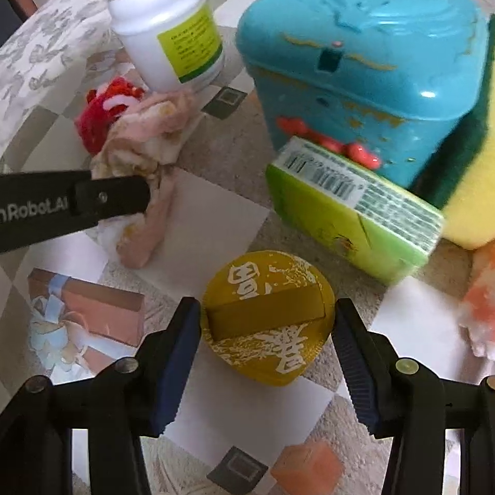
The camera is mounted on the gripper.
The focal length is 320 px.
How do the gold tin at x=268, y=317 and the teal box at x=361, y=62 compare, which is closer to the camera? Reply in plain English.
From the camera's viewpoint, the closer of the gold tin at x=268, y=317 and the teal box at x=361, y=62 is the teal box.
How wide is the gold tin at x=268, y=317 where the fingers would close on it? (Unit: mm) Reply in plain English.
Width-wise, the gold tin at x=268, y=317 comes in at 50 mm.
